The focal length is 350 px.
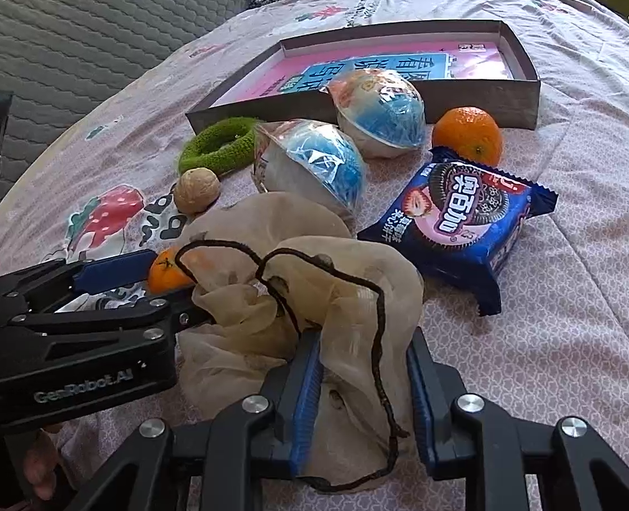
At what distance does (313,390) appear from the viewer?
0.088 metres

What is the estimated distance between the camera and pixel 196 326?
0.128 meters

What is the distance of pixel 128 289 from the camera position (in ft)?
0.640

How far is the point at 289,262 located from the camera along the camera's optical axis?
105mm

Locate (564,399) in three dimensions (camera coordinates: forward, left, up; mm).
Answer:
(91, -86, -53)

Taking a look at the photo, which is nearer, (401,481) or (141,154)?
(401,481)

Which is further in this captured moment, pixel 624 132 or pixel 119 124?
pixel 119 124

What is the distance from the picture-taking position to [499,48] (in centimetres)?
30.3

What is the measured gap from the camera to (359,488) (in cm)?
9.4

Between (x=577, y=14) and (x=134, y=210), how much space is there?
723mm

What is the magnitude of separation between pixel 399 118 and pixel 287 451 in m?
0.162

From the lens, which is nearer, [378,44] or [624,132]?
[624,132]

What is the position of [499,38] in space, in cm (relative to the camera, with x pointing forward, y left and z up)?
(31.1, -21.2, 26.4)

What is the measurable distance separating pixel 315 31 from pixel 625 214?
557 millimetres

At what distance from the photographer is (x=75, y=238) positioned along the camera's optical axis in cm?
26.7

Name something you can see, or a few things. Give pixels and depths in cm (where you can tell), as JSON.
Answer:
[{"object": "beige mesh drawstring bag", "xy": [310, 281]}, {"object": "blue biscuit packet", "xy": [458, 227], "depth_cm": 12.5}, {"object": "orange", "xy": [165, 275], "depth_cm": 16.2}]

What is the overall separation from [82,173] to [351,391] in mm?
450

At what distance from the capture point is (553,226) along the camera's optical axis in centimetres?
13.6
